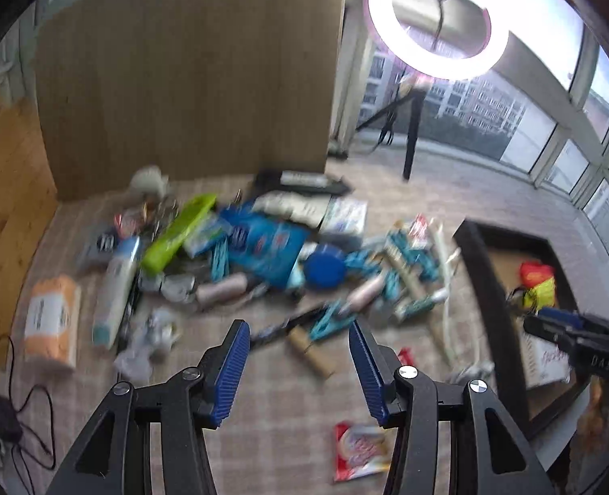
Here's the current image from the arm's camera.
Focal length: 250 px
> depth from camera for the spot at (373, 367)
around 76 millimeters
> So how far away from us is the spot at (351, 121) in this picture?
around 459 millimeters
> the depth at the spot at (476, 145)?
around 585 millimeters
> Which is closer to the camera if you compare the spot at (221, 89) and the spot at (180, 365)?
the spot at (180, 365)
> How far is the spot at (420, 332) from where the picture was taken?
around 261 millimeters
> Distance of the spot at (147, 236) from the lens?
around 284 millimeters
